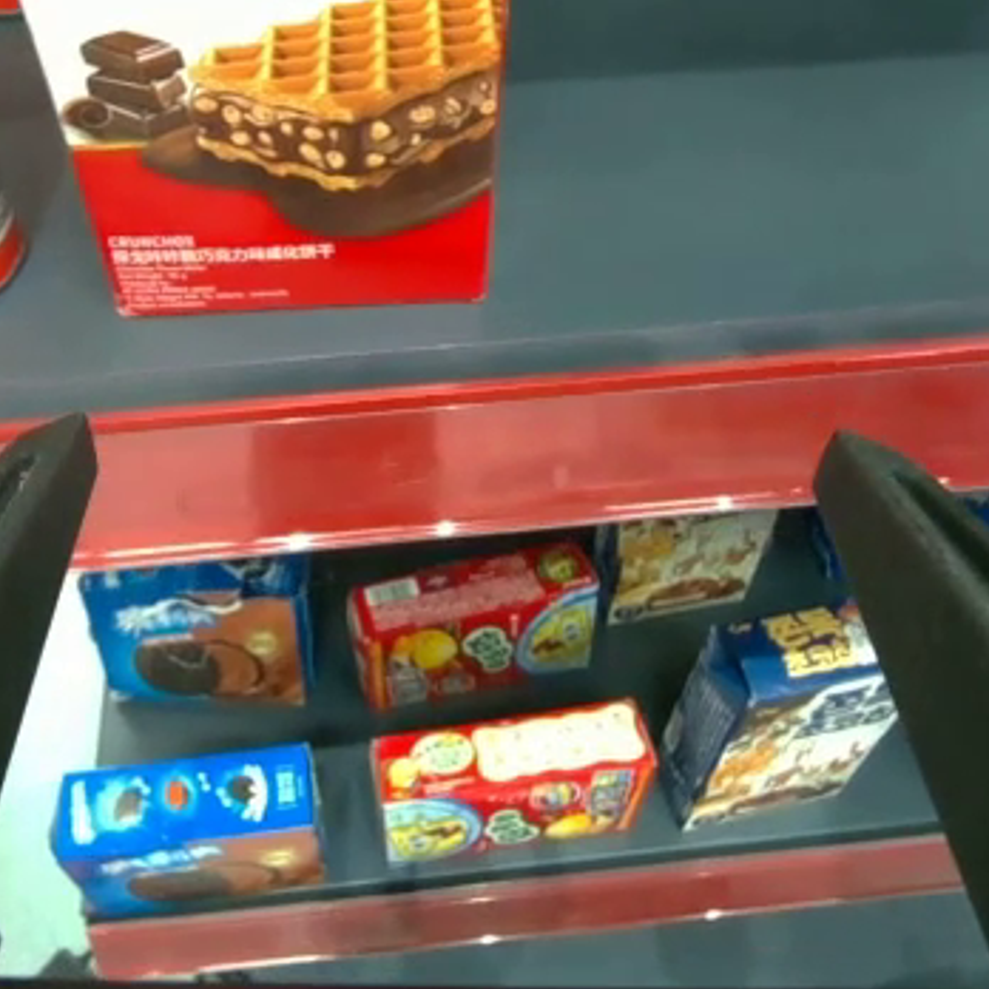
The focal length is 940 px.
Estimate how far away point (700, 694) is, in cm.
49.9
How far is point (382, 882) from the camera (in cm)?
54.0
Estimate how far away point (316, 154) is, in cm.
21.3
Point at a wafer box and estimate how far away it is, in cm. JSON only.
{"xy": [277, 109], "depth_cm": 20.5}
